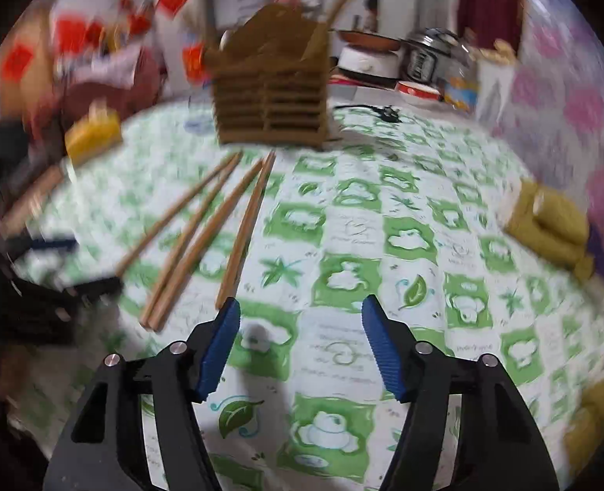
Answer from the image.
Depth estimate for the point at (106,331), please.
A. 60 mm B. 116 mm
B

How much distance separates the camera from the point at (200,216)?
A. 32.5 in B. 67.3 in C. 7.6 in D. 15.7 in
C

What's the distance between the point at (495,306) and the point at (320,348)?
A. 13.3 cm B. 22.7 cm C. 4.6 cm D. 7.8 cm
A

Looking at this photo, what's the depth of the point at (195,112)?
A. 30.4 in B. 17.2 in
B

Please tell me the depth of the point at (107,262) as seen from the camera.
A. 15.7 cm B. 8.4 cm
A

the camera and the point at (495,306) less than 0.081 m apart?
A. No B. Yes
A

